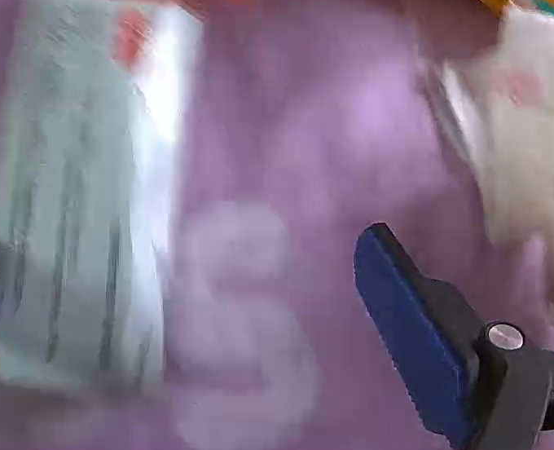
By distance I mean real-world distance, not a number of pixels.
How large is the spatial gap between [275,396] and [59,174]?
88mm

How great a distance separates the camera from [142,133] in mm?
114

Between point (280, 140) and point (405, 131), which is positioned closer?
point (280, 140)

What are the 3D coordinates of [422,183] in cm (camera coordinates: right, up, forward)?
(5.2, 1.3, 17.3)

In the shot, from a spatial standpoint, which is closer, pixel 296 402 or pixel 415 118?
pixel 296 402

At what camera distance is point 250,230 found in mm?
146

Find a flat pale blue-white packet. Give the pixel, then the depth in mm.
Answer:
(88, 178), 112 mm

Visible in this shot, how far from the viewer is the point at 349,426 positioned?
0.153 meters

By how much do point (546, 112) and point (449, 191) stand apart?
4.6 cm

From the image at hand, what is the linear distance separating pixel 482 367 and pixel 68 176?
0.320ft

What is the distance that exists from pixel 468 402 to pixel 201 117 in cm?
10.6

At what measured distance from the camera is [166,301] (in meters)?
0.134

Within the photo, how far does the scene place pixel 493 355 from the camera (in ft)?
0.264

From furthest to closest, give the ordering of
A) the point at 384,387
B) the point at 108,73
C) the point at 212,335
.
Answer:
the point at 384,387 > the point at 212,335 > the point at 108,73

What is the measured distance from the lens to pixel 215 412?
137mm

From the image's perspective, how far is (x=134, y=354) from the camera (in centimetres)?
12.3

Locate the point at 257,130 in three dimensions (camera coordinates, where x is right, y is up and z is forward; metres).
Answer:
(-0.006, 0.028, 0.150)

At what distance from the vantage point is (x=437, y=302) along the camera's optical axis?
0.093 metres
